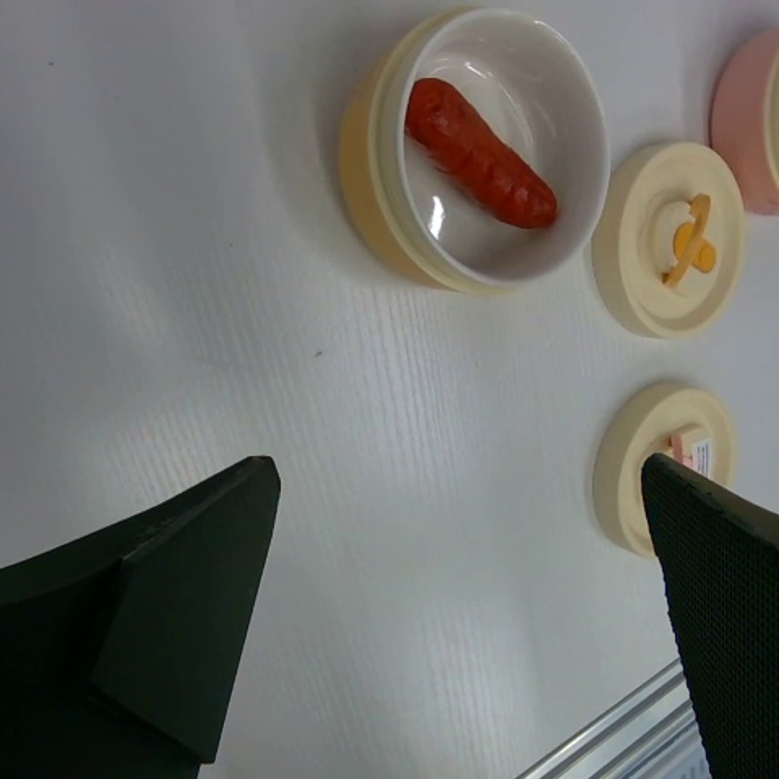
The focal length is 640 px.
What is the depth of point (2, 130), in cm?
21.2
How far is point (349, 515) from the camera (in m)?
0.306
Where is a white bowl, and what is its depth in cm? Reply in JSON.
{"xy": [512, 65], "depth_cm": 28.2}
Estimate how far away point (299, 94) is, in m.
0.261
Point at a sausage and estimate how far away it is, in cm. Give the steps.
Location: (447, 125)
Opposite edges: (455, 180), (499, 138)
Size in the image = sqrt((499 - 455)**2 + (180 - 138)**2) = 61 px
True size ~ 2.5 cm
Distance from the camera = focal length * true size / size in the image = 640 * 2.5 / 61 = 26.2 cm
